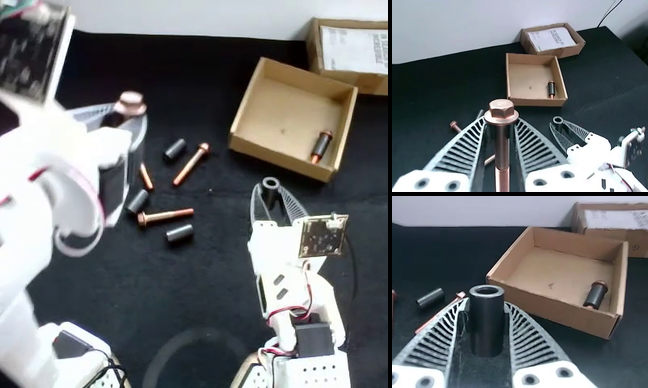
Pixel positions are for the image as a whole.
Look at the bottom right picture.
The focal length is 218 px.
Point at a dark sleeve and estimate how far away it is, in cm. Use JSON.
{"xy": [486, 320], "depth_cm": 11.8}
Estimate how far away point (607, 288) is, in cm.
27.0
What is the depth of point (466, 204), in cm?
45.3
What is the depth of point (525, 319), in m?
0.112
